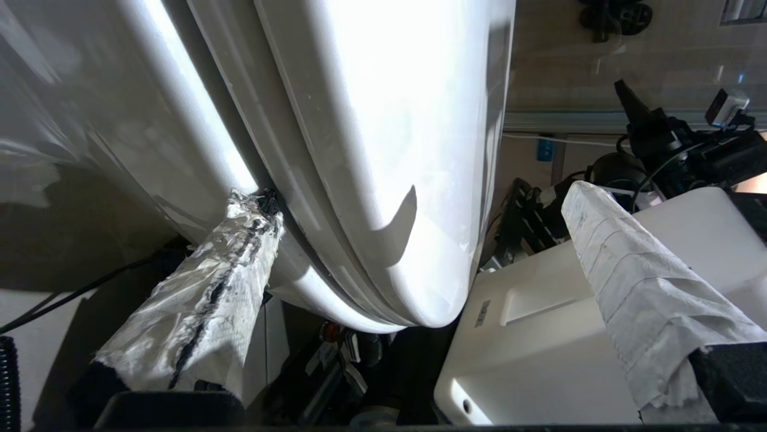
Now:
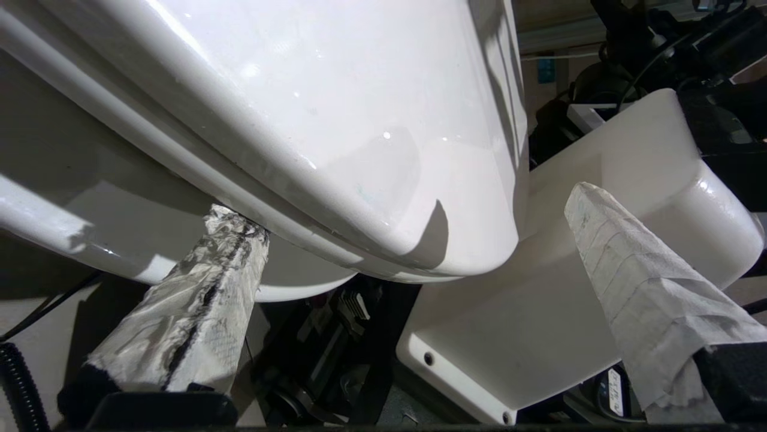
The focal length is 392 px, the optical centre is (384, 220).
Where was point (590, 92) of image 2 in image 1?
[609, 177]
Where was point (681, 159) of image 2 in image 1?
[745, 248]
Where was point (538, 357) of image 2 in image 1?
[580, 420]
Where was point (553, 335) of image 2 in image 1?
[601, 399]
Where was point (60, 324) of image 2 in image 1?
[60, 324]
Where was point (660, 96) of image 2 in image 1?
[709, 193]
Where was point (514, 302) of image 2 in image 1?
[570, 361]
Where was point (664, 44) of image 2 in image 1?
[679, 148]
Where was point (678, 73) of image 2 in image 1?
[689, 174]
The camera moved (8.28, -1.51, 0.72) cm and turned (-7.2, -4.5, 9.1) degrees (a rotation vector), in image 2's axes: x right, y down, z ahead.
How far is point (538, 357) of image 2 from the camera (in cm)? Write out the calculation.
Same point in image 1: (580, 420)
Lens distortion: small
With the camera's turn undone = (580, 420) rotated by (7.2, 4.5, -9.1) degrees = (635, 334)
Parallax in x = 635 − 538 = 97 px
Pixels from centre = 635 − 384 = 251 px
Depth = (focal length × move right − pixels from centre × move ahead) ÷ parallax = (392 × 8.28 − 251 × 0.72) ÷ 97 = (3245.76 − 180.72) ÷ 97 = 3065.04 ÷ 97 = 31.6 cm
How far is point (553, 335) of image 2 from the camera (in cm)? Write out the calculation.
Same point in image 1: (601, 399)
Lens distortion: small
With the camera's turn undone = (601, 399) rotated by (7.2, 4.5, -9.1) degrees = (655, 311)
Parallax in x = 655 − 553 = 102 px
Pixels from centre = 655 − 384 = 271 px
Depth = (focal length × move right − pixels from centre × move ahead) ÷ parallax = (392 × 8.28 − 271 × 0.72) ÷ 102 = (3245.76 − 195.12) ÷ 102 = 3050.64 ÷ 102 = 29.9 cm
